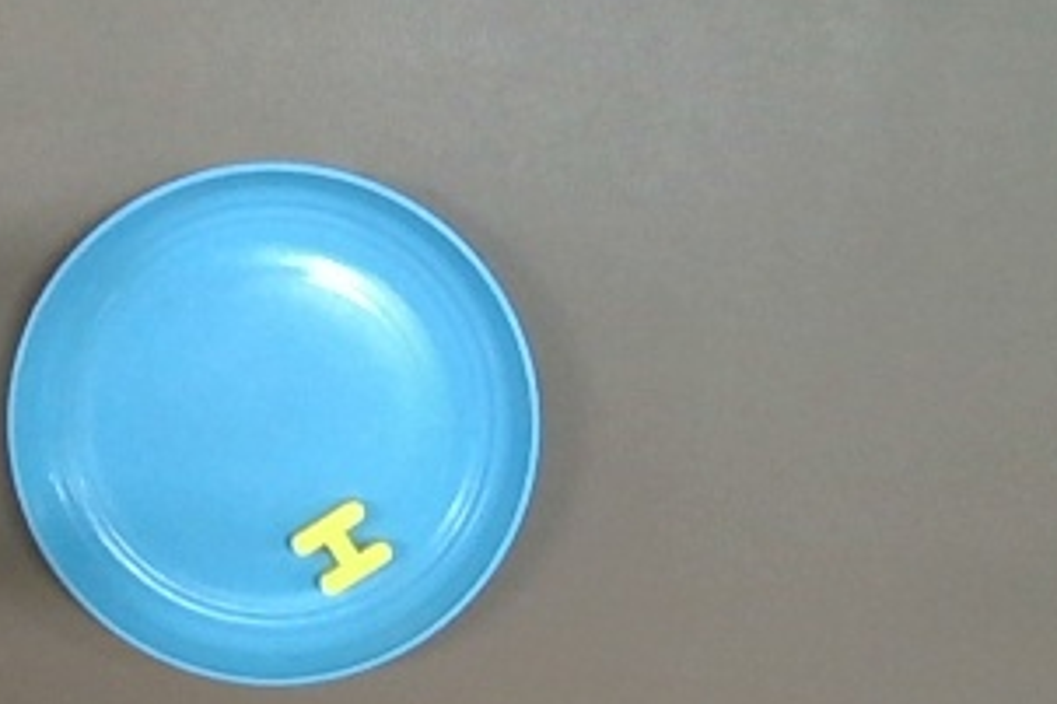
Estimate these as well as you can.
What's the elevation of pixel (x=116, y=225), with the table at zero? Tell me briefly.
Pixel (x=116, y=225) is 23 millimetres above the table.

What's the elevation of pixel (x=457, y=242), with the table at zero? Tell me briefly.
Measured up from the table, pixel (x=457, y=242) is at 27 millimetres.

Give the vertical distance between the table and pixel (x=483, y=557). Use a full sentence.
Relative to the table, the height of pixel (x=483, y=557) is 22 millimetres.

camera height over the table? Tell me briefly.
The camera is 520 millimetres above the table.

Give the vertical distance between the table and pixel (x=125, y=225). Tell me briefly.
Pixel (x=125, y=225) is 21 millimetres above the table.

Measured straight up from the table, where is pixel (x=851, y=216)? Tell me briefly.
Pixel (x=851, y=216) is 0 millimetres above the table.

